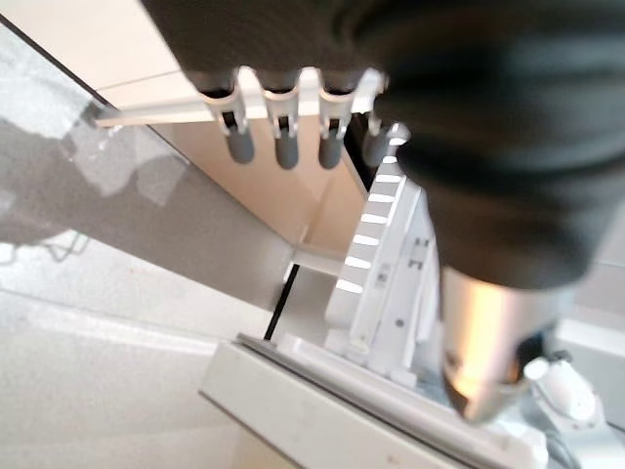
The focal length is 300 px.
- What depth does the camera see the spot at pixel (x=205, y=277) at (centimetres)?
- Around 89.1 centimetres.
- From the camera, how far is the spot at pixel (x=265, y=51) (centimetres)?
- Estimated at 6.7 centimetres.
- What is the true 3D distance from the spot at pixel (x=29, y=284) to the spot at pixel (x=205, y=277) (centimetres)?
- Roughly 38.1 centimetres.
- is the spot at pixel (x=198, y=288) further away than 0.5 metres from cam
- yes
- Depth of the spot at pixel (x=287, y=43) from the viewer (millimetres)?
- Roughly 64 millimetres.
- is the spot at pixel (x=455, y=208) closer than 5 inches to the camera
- yes
